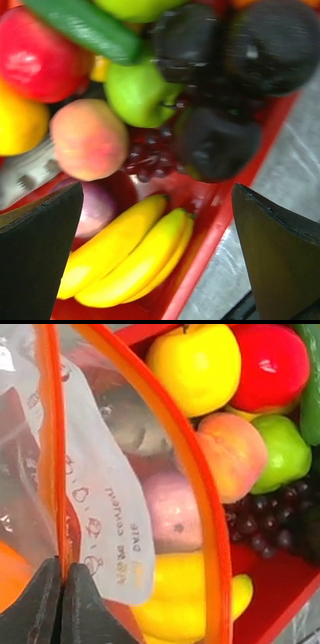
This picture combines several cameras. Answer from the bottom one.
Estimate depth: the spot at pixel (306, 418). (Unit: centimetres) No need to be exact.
Approximately 51 centimetres.
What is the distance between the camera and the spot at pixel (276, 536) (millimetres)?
That's 538 millimetres.
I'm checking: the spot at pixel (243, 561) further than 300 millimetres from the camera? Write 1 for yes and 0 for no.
1
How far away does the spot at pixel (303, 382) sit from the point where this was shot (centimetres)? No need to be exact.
Close to 48 centimetres.
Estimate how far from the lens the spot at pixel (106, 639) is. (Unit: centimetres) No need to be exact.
It's about 9 centimetres away.
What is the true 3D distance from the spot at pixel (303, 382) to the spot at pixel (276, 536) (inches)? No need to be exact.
Somewhere around 6 inches.
